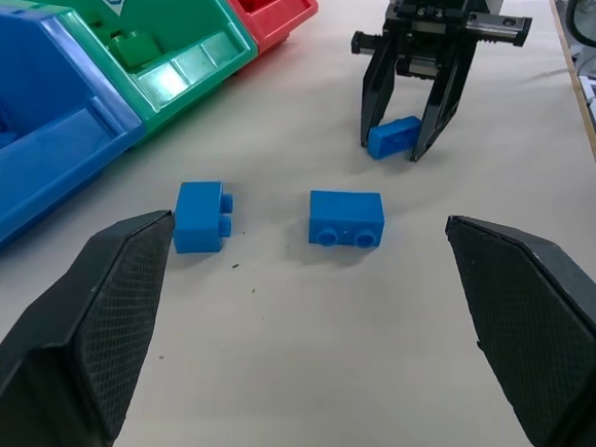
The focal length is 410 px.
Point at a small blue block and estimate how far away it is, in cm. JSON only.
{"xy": [346, 218], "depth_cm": 17.0}
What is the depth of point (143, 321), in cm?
8.0
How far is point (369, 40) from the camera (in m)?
0.26
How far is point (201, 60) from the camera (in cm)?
24.4
